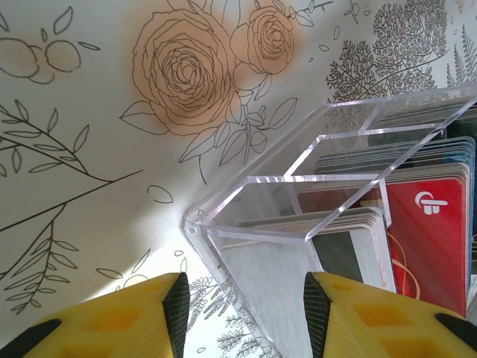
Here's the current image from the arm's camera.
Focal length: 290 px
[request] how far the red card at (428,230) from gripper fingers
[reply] Around 6.9 cm
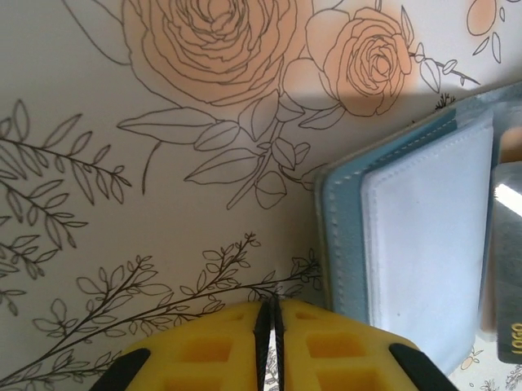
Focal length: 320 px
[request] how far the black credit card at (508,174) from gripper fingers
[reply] Around 8.4 cm
